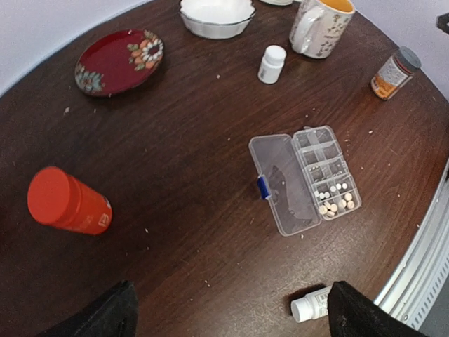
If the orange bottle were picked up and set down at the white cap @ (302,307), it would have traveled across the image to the right.
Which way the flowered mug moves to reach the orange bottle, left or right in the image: left.
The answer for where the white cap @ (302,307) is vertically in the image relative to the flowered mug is down.
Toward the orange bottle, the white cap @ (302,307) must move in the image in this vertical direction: up.
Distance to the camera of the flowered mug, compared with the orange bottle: farther.
